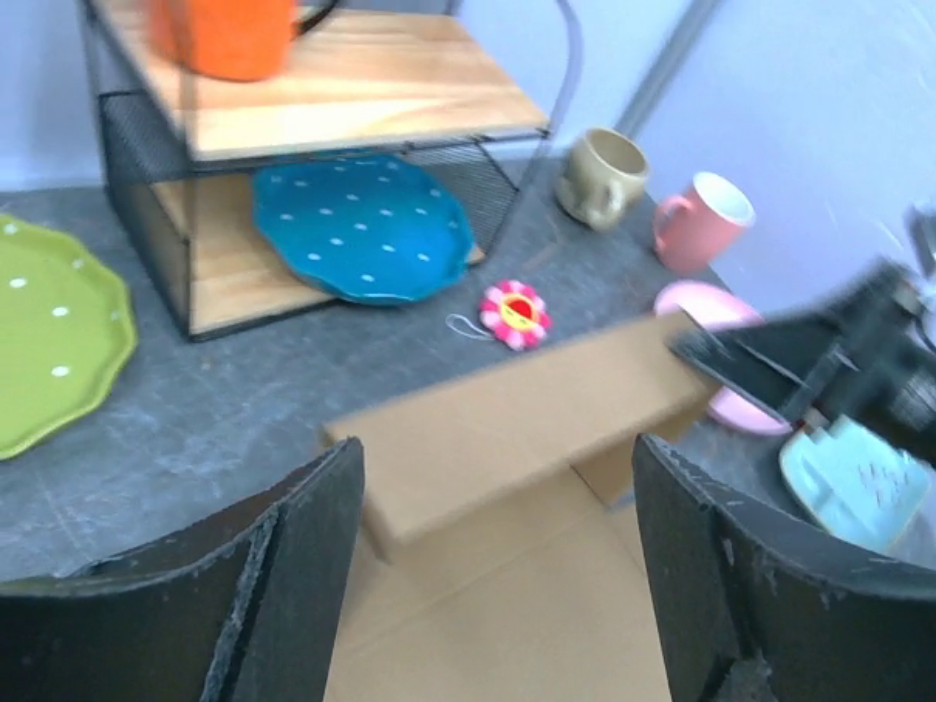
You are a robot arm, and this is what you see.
(1) Is the separation between the green plate at pixel (67, 317) and the tool tip below 0.2 m? (yes/no)
Solution: No.
(2) Is the separation between the blue plate at pixel (365, 228) and the tool tip below 0.3 m? (yes/no)
Solution: No.
